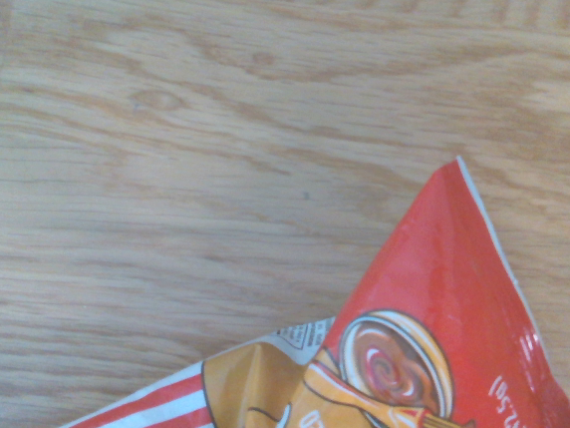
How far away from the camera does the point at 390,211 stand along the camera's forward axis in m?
0.172

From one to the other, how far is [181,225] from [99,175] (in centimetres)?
3.0

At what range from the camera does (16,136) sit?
7.33 inches

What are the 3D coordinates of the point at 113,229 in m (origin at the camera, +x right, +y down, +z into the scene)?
(-0.052, 0.005, 0.182)

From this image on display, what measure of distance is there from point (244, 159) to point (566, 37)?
0.314ft

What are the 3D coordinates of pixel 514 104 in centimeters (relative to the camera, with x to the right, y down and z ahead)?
(6.4, -3.1, 16.8)

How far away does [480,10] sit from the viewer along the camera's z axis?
170 millimetres

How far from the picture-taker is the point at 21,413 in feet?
0.605

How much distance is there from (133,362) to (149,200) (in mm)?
48

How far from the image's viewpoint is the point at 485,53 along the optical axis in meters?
0.169

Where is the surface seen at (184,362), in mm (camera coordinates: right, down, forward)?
(-29, 43, 179)

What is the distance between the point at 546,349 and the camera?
0.543 ft

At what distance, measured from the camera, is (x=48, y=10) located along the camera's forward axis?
18.6 centimetres

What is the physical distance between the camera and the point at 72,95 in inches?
7.25

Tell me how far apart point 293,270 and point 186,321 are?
0.115 ft

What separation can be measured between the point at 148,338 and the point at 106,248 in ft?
0.097

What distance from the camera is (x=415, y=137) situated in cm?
17.2

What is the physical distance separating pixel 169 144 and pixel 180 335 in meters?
0.057
